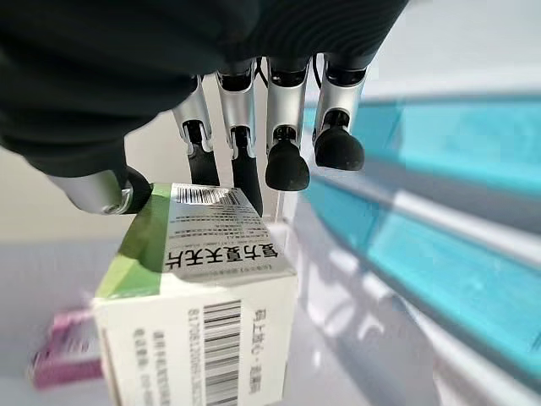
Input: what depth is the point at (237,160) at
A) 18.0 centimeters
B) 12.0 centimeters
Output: B
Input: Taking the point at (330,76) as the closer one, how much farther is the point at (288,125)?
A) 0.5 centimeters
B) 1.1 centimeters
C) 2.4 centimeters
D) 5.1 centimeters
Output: C
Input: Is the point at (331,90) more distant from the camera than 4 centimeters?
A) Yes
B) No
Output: A
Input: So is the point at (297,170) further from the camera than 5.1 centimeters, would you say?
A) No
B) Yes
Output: B
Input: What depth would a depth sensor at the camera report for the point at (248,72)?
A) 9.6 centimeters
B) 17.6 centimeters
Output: A
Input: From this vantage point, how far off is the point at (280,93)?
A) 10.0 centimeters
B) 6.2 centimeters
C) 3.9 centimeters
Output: A
